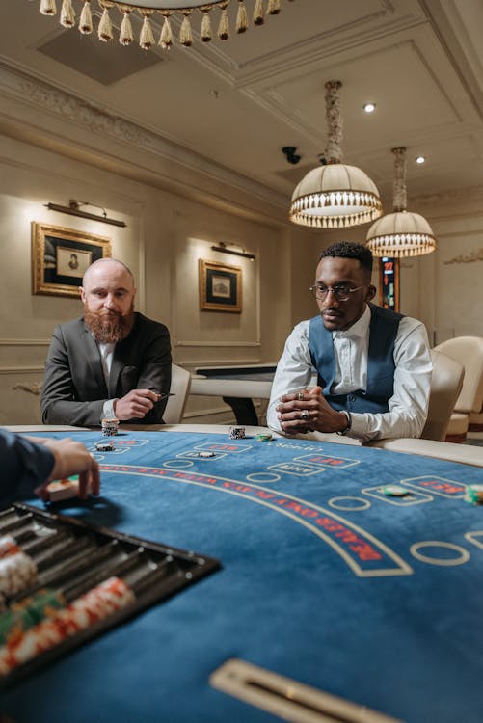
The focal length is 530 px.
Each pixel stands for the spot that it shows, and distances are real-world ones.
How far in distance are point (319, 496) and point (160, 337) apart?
5.12ft

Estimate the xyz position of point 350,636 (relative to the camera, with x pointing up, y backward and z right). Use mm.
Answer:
(-298, -569, 118)

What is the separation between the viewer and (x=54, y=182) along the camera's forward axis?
4.67 metres

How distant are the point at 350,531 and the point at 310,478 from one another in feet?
1.09

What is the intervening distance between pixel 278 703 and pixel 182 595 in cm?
22

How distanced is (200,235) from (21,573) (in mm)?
5933

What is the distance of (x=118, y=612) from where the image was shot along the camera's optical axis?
0.60 meters

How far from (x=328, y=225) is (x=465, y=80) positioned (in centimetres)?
150

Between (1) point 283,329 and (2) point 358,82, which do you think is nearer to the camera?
(2) point 358,82

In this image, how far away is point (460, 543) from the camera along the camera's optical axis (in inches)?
32.3

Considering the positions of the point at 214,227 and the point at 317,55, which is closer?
the point at 317,55

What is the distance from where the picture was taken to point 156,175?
211 inches

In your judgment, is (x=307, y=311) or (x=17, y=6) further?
(x=307, y=311)

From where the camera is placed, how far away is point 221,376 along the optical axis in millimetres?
4598

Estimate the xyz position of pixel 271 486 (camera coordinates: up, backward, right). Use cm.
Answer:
(-27, -114, 6)

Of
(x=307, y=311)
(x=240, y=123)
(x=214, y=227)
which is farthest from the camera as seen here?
(x=307, y=311)

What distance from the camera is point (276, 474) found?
4.06 feet

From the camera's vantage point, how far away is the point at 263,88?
421cm

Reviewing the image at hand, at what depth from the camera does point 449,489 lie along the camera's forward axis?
3.65 feet

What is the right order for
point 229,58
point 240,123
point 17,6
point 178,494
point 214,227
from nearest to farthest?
point 178,494
point 17,6
point 229,58
point 240,123
point 214,227

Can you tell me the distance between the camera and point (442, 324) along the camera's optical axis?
727cm

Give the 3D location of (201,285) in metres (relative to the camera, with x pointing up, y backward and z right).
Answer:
(0.90, -6.29, -0.48)

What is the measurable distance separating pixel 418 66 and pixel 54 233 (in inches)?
127
